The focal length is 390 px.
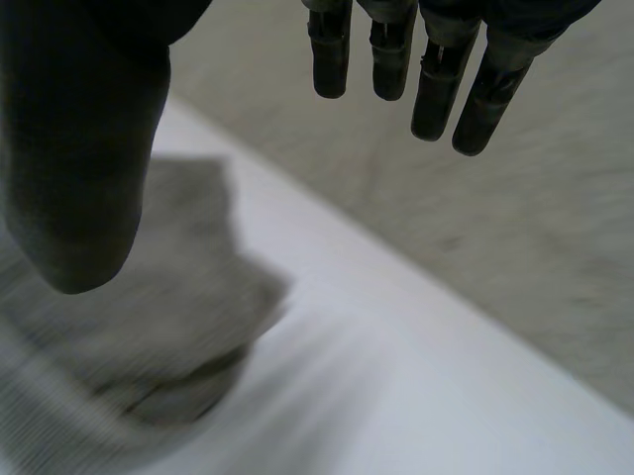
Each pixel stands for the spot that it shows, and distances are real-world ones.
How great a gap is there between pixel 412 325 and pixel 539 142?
32.1 cm

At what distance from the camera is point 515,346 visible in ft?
1.974

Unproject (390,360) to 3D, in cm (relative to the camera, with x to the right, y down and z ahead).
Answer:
(9.0, 14.8, 45.5)

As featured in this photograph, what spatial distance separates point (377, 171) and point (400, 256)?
0.511 ft

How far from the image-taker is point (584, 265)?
0.561 metres

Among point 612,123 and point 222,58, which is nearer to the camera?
point 612,123

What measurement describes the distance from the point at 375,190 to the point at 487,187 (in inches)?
7.24

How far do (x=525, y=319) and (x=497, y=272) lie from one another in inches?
3.32

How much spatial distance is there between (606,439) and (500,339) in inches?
6.61

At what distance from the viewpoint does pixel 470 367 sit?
50.5 cm

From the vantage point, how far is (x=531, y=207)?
0.581 meters

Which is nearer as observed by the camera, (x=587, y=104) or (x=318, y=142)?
(x=587, y=104)

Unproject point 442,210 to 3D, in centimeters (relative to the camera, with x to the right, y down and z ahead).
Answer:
(21.3, -4.0, 64.5)

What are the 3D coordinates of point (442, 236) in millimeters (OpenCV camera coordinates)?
(215, 3, 653)

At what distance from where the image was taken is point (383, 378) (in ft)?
1.403

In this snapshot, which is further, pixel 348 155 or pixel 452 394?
pixel 348 155

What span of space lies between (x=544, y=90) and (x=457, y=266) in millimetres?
291

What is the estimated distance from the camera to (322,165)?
2.417 feet

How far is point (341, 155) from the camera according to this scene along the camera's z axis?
0.715 metres

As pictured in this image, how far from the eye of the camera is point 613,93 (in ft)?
1.672

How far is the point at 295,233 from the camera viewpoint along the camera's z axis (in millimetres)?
612
